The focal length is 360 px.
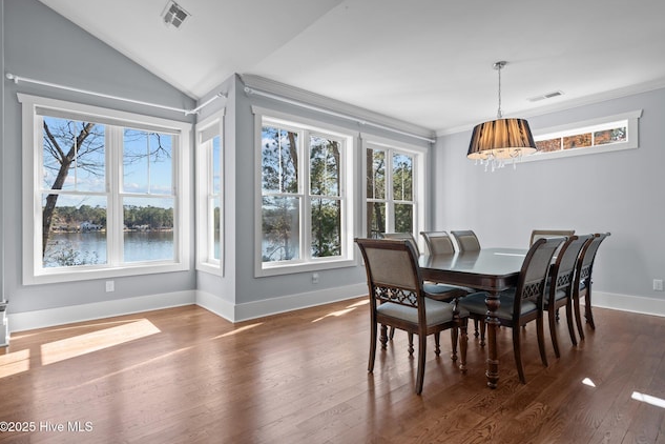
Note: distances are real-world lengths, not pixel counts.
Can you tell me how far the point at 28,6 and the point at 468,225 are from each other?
6.03 meters

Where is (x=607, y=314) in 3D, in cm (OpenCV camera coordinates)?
(313, 105, 405)

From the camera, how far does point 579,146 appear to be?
4625 mm

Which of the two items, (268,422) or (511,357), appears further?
(511,357)

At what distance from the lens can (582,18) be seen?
275 cm

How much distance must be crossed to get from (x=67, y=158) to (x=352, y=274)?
3569mm

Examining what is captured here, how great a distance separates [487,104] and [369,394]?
410cm

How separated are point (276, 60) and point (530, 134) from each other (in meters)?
2.44

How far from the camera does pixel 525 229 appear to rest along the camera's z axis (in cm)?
504

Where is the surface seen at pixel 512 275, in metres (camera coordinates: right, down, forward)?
(1.17, 0.35, 2.32)

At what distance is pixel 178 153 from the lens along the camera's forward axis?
4481 mm

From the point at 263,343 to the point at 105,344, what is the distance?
1.34 metres

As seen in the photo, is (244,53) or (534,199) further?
(534,199)

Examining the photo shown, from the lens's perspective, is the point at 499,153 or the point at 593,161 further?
the point at 593,161

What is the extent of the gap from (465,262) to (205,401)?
215 cm

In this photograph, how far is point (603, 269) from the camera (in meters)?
4.38

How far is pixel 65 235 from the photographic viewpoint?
12.4 feet

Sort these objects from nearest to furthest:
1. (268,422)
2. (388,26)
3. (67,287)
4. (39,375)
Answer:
(268,422) < (39,375) < (388,26) < (67,287)

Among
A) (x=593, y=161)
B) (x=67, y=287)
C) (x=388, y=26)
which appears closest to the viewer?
(x=388, y=26)

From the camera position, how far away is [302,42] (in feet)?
10.4

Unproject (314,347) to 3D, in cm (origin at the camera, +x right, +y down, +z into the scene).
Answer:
(-15, 106, 300)

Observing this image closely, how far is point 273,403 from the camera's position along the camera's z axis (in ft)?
6.83

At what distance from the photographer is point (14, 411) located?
198 centimetres
